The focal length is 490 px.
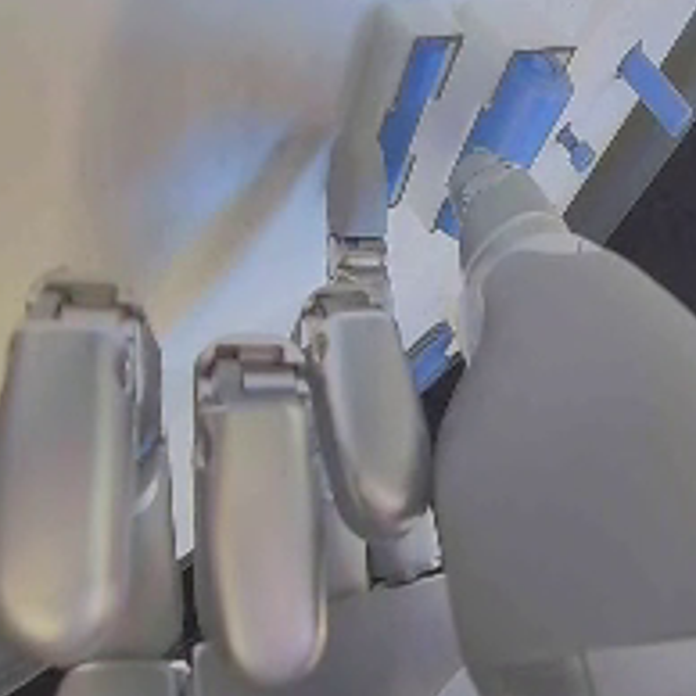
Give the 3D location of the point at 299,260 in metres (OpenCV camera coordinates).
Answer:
(-0.017, -0.024, 0.167)

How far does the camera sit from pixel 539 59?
0.127 meters

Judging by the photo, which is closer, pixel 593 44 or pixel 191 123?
pixel 191 123

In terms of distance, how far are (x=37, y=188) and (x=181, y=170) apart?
33mm

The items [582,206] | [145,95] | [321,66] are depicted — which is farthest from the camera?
[582,206]

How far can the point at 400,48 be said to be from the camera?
0.108 metres

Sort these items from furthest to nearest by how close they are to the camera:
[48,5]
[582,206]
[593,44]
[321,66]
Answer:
1. [582,206]
2. [593,44]
3. [321,66]
4. [48,5]

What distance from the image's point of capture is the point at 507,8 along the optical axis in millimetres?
132

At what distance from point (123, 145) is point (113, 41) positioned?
0.066ft

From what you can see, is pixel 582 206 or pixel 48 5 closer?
pixel 48 5

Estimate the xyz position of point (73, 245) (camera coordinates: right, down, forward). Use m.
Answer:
(-0.063, -0.017, 0.102)

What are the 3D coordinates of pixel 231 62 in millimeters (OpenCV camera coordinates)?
(-26, -47, 95)

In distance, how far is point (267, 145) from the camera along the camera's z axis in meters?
0.120

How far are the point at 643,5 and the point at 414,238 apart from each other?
152 millimetres

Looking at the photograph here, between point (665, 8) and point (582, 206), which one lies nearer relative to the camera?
point (665, 8)

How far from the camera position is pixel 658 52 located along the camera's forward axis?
23.9 centimetres

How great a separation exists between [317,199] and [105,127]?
0.072 metres

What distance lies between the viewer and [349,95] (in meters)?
0.124

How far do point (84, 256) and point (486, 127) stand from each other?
0.115 m

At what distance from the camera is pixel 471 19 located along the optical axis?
0.121 m

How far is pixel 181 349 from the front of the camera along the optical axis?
159mm

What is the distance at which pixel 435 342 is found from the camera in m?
0.350

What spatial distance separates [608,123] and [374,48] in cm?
24.0
